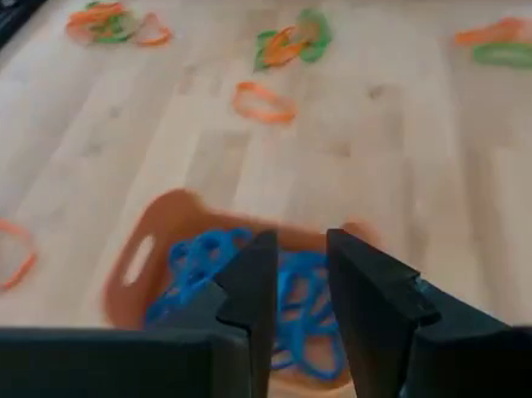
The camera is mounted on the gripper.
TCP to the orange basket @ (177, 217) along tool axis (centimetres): 15.3
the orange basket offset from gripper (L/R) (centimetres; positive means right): -7.2
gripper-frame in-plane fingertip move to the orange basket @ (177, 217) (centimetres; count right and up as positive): (-7.2, -6.0)
